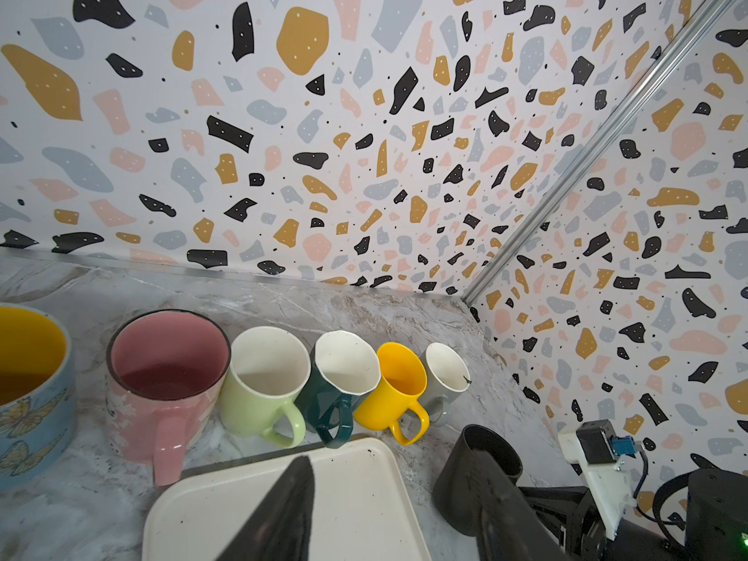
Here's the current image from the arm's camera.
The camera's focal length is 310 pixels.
For the tool to point directly at the black mug seen at (454, 501), does it move up or down in the camera picture? Down, in its own frame.
would 0.14 metres of forward travel leave the gripper short of the black mug seen at (454, 501)
(yes/no) Yes.
Where's the red mug seen at (170, 349) relative to the claw, left or right? Left, judging by the image.
How far left/right must the TCP travel to sit in line with the black mug seen at (454, 501)? A rough figure will do. Probably 0.08 metres to the right.
Would a 0.11 metres advance of the TCP along its approach vector fall short of the red mug seen at (170, 349)? (yes/no) Yes.
